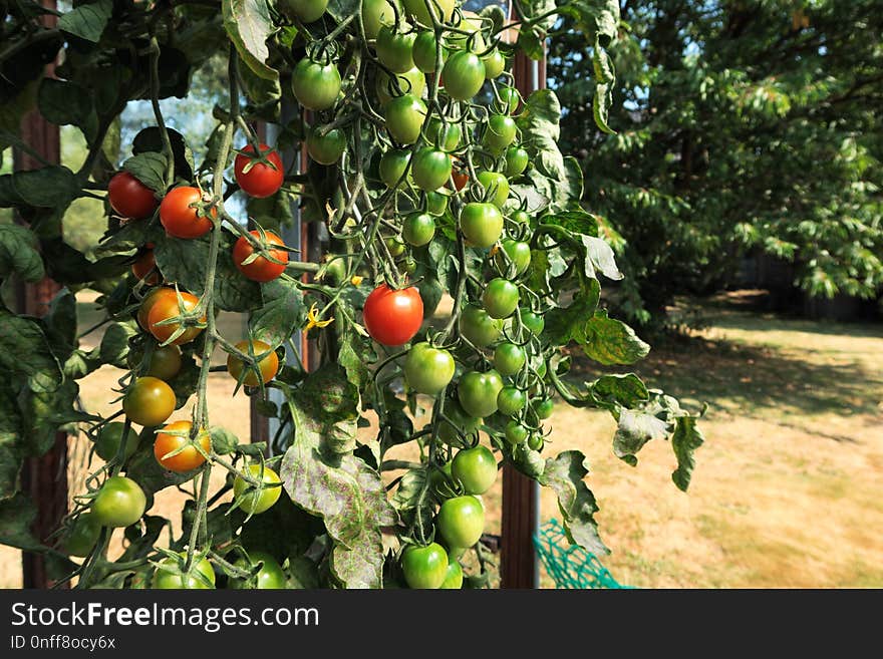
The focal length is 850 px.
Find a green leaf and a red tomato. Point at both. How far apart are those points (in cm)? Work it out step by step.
Green leaf: at (336, 478), depth ≈ 42.9 cm
Red tomato: at (393, 314), depth ≈ 44.5 cm
Difference across the image ≈ 8.8 cm
Depth difference = 44.5 - 42.9 = 1.6 cm
Straight-line distance = sqrt(difference across the image^2 + depth difference^2) = sqrt(8.8^2 + 1.6^2) = 8.9 cm
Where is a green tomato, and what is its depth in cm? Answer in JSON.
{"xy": [183, 579], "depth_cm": 38.1}
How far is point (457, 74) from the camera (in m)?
0.41
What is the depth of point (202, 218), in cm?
41.7
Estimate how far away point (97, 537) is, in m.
0.45
